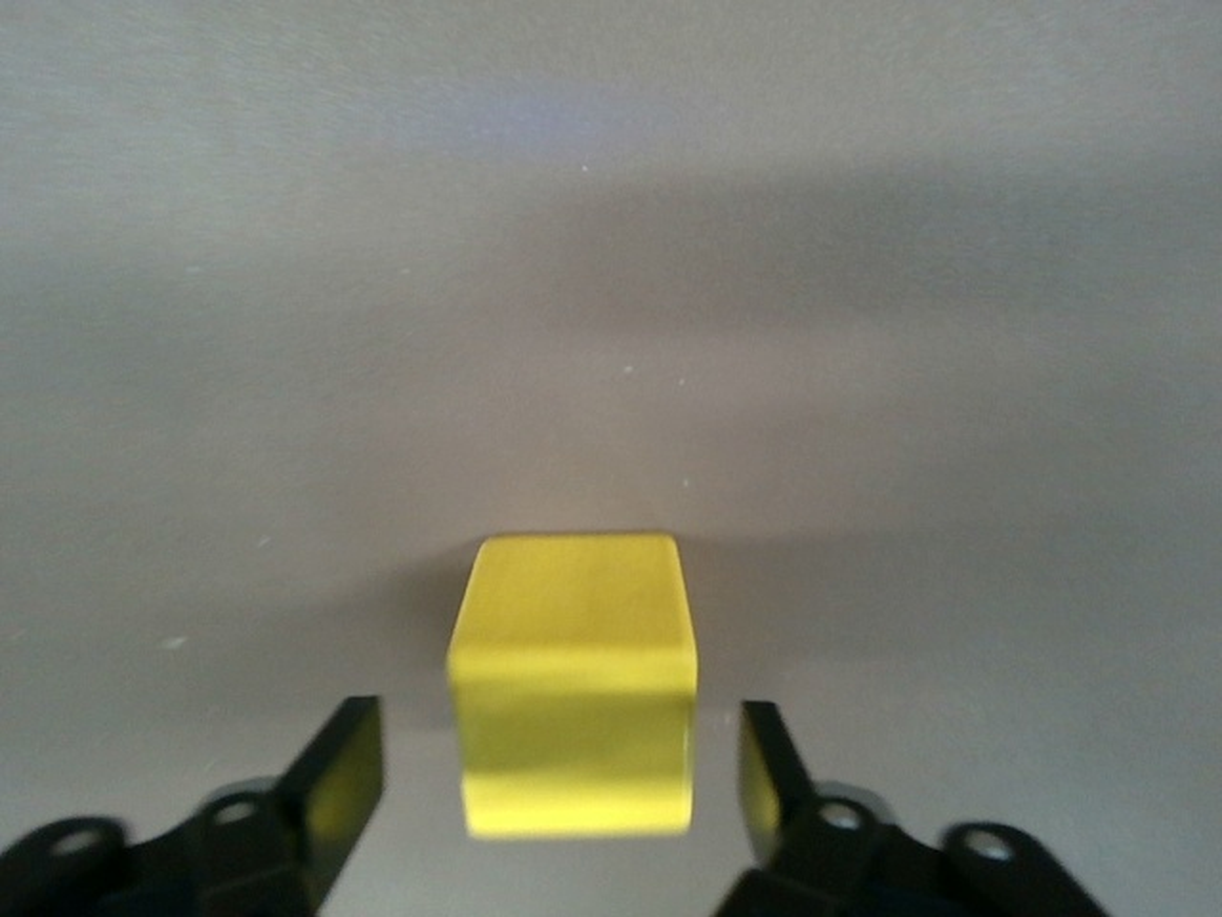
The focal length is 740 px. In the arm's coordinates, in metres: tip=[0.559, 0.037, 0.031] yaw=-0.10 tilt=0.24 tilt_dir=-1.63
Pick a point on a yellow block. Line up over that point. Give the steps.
Yellow block: pixel (569, 663)
Where the gripper would land: (567, 730)
Gap right in the image ≈ 0.002 m
Gap up in the image ≈ 0.024 m
Image right, in the arm's axes = (cos(yaw), sin(yaw)) = (cos(-0.10), sin(-0.10)) = (0.995, -0.100)
Image up, in the arm's axes = (-sin(yaw), cos(yaw)) = (0.100, 0.995)
Move = gap right × image right + gap up × image up = 0.002 × (0.995, -0.100) + 0.024 × (0.100, 0.995) = (0.004, 0.024) m
New position = tip + move = (0.559, 0.037) + (0.004, 0.024) = (0.563, 0.061) m
Distance to move = √(0.004² + 0.024²) = 0.024 m
Lined up already (within 0.02 m)? 0.024 ≥ 0.02, so no
